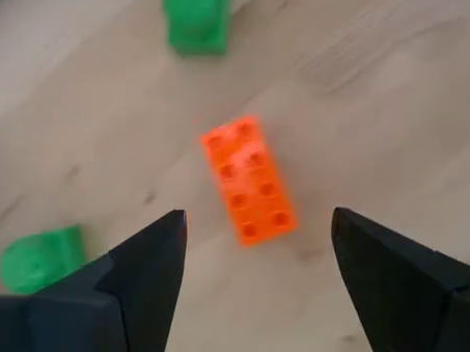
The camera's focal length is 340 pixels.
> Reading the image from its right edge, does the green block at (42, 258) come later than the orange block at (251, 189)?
yes
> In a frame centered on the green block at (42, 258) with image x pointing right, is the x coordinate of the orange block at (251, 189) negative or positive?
positive
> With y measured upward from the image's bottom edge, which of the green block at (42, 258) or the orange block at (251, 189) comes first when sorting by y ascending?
the green block
